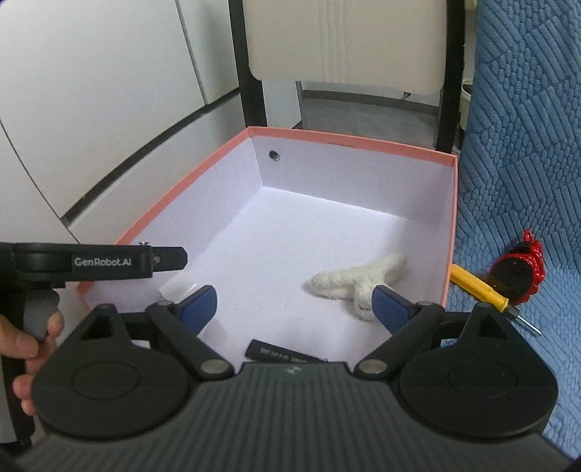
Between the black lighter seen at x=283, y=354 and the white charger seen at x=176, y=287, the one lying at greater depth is the white charger.
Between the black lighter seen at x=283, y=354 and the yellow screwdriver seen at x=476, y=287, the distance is 0.231 meters.
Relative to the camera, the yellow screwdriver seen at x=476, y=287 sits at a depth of 0.255 meters.
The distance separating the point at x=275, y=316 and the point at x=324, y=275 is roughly 0.075 meters.
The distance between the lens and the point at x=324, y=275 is 0.286 meters.
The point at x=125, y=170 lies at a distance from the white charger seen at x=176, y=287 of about 0.254 meters.
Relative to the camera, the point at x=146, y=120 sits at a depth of 0.395 meters.
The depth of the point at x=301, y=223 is 0.394 meters.
